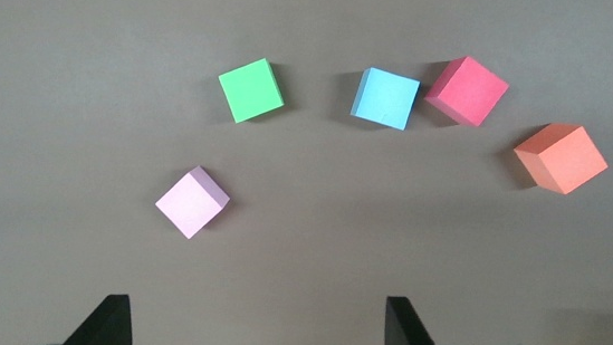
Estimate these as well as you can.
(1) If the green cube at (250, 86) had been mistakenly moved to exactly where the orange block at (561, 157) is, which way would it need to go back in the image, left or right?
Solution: Left
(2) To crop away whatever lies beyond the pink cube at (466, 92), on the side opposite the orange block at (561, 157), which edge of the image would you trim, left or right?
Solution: Left
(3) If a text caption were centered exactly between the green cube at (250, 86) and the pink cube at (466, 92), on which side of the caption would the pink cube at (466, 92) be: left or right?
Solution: Right
